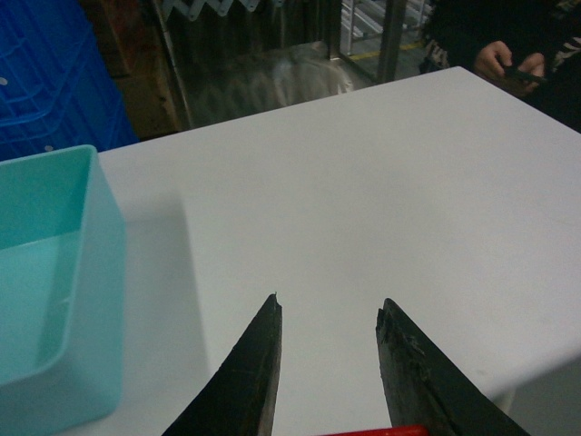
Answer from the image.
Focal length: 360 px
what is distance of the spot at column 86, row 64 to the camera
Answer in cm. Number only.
70.9
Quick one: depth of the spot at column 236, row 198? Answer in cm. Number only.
45.0
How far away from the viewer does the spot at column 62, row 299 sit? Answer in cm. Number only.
35.1
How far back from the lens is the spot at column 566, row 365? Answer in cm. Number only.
29.9
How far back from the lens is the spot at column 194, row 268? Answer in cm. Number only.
37.5
